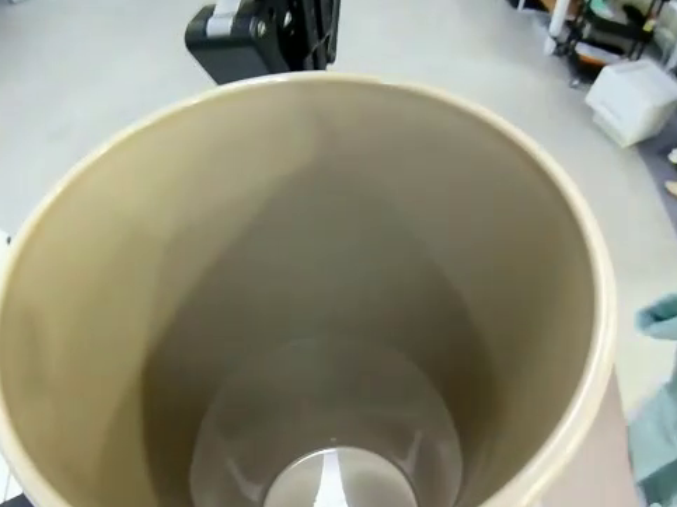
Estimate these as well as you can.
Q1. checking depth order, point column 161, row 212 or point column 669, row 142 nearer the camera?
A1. point column 161, row 212

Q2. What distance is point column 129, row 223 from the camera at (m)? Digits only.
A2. 0.112

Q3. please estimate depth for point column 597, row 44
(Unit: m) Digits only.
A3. 2.341

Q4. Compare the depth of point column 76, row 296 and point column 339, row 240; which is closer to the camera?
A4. point column 76, row 296

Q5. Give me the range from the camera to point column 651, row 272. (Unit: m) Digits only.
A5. 1.656

